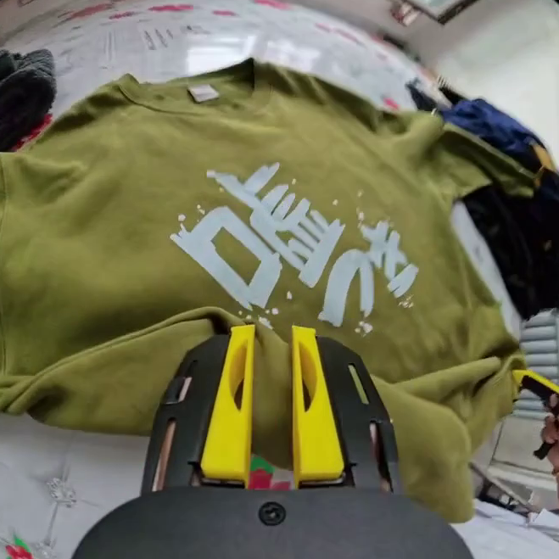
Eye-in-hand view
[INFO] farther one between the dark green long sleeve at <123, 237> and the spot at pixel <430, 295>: spot at pixel <430, 295>
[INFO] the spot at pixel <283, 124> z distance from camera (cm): 29.3
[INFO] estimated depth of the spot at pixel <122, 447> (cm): 13.2
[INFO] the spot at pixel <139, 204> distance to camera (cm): 18.9
